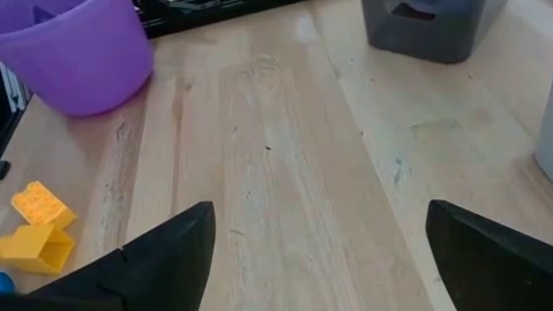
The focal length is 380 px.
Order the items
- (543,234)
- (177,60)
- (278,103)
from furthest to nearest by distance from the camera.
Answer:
(177,60)
(278,103)
(543,234)

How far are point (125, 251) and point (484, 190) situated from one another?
302 millimetres

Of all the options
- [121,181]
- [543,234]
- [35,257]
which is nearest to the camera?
[543,234]

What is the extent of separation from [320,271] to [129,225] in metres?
0.183

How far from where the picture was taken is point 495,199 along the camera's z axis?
293 mm

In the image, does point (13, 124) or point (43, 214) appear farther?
point (13, 124)

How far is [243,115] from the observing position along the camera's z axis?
0.422 meters

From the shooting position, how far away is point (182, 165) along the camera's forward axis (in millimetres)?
389

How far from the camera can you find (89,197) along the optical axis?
384mm

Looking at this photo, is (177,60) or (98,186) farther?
(177,60)

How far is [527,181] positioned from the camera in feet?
0.979

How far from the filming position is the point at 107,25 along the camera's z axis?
1.332 feet

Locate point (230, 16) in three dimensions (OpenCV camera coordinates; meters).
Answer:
(-0.072, -0.216, 0.580)

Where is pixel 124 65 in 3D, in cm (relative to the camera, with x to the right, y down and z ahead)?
(-18.0, -10.7, 44.3)

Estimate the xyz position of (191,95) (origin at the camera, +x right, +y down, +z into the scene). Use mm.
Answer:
(-107, -76, 469)

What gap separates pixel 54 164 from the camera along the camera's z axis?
0.430m

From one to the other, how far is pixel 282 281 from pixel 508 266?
0.230m

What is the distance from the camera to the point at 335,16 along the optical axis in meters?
0.528

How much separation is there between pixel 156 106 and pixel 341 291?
0.320 m

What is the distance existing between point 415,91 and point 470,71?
66 millimetres

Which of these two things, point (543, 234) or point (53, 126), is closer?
point (543, 234)

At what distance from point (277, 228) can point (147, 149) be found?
189 mm

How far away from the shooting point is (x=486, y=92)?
0.373 metres
